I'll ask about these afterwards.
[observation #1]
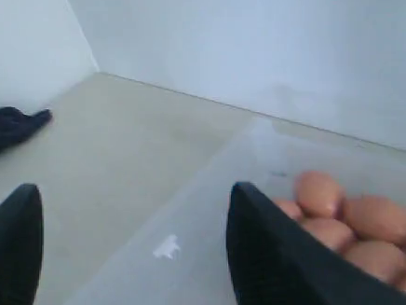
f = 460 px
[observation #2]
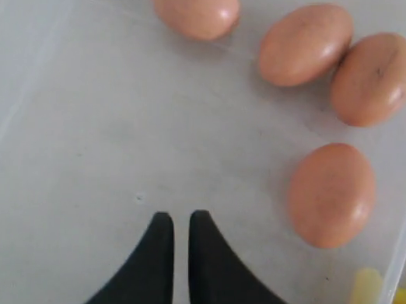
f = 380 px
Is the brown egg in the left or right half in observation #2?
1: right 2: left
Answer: 1
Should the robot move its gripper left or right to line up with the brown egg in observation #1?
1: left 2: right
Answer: 2
